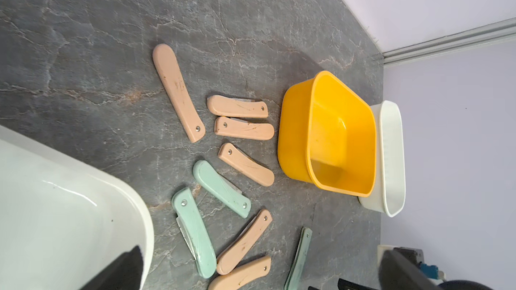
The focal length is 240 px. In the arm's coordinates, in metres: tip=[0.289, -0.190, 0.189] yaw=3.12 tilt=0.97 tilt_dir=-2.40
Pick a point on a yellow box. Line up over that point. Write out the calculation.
Yellow box: pixel (328, 121)
Going straight down, the gripper lands at: (136, 220)
Gap right in the image ≈ 0.379 m
Gap up in the image ≈ 0.116 m
Image right, in the arm's axes = (cos(yaw), sin(yaw)) = (cos(3.12), sin(3.12)) = (-1.000, 0.022)
Image up, in the arm's axes = (-sin(yaw), cos(yaw)) = (-0.022, -1.000)
Move = gap right · image right + gap up · image up = 0.379 · (-1.000, 0.022) + 0.116 · (-0.022, -1.000) = (-0.382, -0.108) m
Target = tip + move = (0.289, -0.190) + (-0.382, -0.108) = (-0.093, -0.298) m
Distance to move = √((-0.382)² + (-0.108)²) = 0.397 m
Lined up to begin with (within 0.02 m)? 0.397 ≥ 0.02, so no
